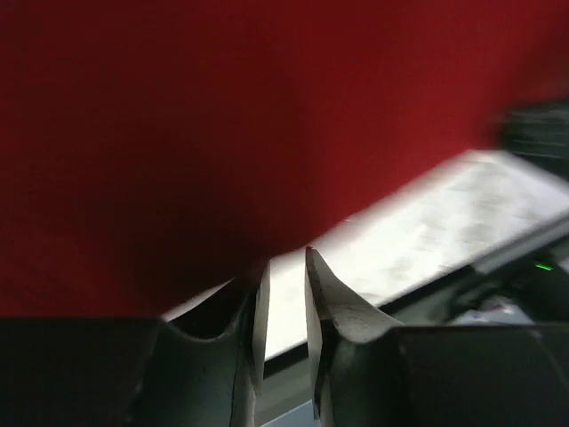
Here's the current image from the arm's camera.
Comparing how far the shirt at [221, 116] and the point at [507, 236] are from the camera, the nearer is the shirt at [221, 116].
The camera is separated from the point at [339, 284] by 10 cm.
Measured from the camera, the point at [233, 397] is 6 cm away.
Seen from the camera, the point at [44, 143] lies at a depth of 11 cm.
Of the point at [338, 246] and the point at [522, 108], the one with the larger depth is the point at [338, 246].
Judging by eye, the point at [531, 305] is 35 cm from the camera.
